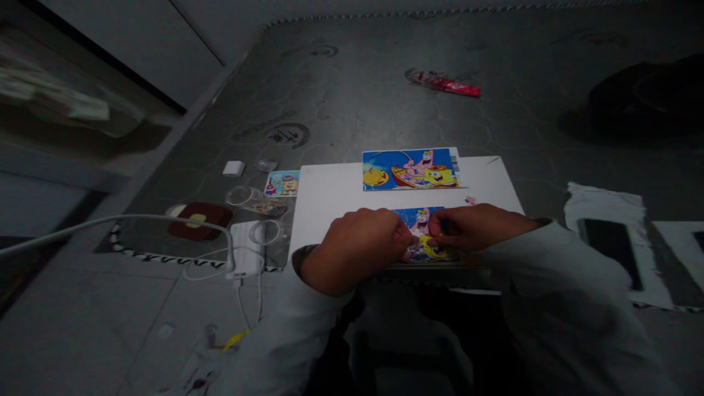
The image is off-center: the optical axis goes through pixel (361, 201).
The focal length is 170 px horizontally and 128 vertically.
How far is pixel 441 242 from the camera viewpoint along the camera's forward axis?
221mm

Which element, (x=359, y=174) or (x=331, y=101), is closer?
(x=359, y=174)

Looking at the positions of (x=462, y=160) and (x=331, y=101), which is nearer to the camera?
(x=462, y=160)

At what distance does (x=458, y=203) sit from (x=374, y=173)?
0.475 ft

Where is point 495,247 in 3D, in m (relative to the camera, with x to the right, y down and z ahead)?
(0.113, 0.052, 0.144)

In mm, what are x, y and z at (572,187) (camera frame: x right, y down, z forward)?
(468, -41, 379)

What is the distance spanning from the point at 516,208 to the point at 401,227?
18.1cm

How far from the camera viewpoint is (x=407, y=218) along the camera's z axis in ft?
0.841

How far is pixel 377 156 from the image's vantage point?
0.301 m

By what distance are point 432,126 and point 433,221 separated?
426mm

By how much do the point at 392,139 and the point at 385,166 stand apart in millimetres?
250

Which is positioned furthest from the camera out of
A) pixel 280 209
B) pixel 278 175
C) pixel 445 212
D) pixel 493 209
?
pixel 278 175

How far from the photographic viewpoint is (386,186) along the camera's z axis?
0.900ft

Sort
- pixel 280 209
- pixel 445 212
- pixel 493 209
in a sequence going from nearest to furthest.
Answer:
pixel 493 209 → pixel 445 212 → pixel 280 209

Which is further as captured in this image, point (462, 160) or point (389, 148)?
point (389, 148)

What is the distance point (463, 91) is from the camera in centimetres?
52.7

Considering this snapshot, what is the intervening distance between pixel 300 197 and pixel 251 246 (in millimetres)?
200

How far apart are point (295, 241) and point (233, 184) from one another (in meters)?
0.346

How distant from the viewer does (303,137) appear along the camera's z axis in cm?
50.6

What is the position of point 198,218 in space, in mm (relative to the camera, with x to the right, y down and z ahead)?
(-379, 54, 392)

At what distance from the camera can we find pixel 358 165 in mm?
298

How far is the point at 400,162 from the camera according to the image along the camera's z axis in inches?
11.59

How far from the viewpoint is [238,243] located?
0.361 metres
